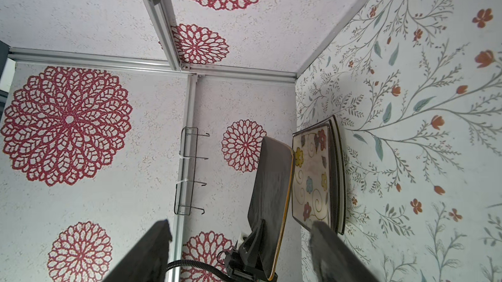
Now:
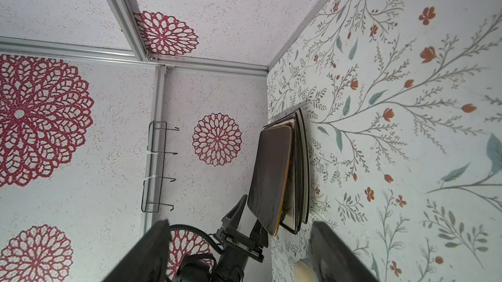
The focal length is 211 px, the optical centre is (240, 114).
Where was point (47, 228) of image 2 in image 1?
[91, 224]
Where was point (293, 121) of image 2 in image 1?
[326, 128]
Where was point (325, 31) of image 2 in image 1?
[361, 37]
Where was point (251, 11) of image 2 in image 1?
[282, 19]
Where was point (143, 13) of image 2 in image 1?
[180, 25]
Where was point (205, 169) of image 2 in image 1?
[233, 175]
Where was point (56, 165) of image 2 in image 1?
[99, 166]
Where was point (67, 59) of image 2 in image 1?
[110, 70]
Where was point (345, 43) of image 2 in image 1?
[385, 49]
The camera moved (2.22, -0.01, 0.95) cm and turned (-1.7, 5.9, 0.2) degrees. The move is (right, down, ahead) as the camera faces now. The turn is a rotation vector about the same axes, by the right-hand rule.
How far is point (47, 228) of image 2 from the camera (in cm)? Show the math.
Same point in image 1: (91, 224)
Lens distortion: small, but non-square pixels can throw off triangulation
Depth: about 56.6 cm
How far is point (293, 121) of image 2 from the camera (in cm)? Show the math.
Same point in image 1: (326, 128)
Lens distortion: small
Corrected for the turn = (326, 128) rotated by (1.7, -5.9, -0.2) degrees = (302, 121)
Disparity in x = 302 - 293 = 9 px, too small to triangulate
Depth: about 43.7 cm
